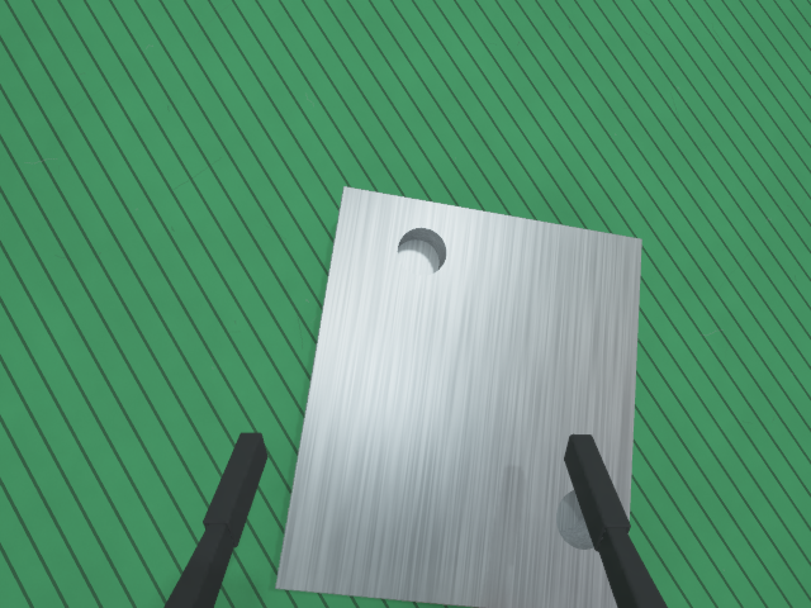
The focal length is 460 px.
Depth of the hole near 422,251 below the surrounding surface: 1.8 cm
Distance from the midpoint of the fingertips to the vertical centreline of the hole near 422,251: 8.0 cm
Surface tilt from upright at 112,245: 90°
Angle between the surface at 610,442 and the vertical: 90°
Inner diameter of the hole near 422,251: 2.2 cm
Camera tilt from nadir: 12°
